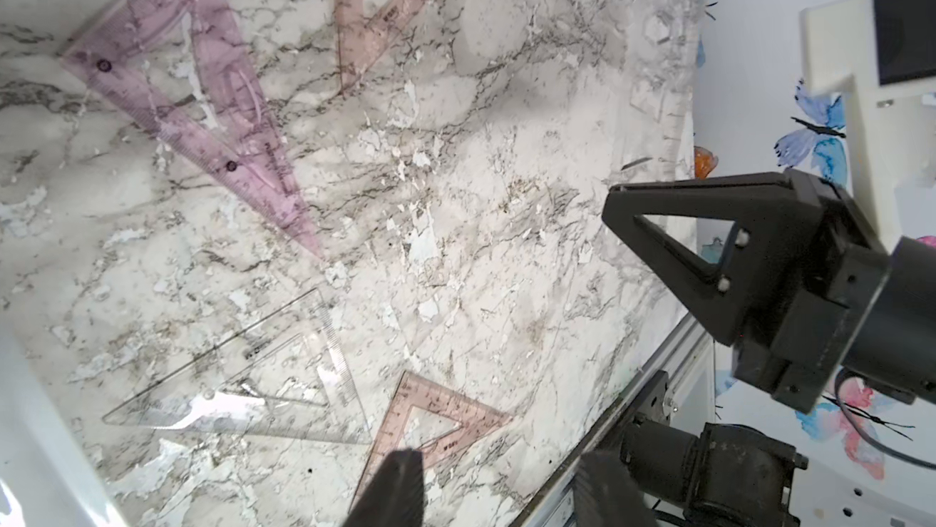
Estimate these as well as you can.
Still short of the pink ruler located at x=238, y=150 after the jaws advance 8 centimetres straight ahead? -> yes
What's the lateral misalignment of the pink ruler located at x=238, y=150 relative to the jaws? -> left by 108 millimetres
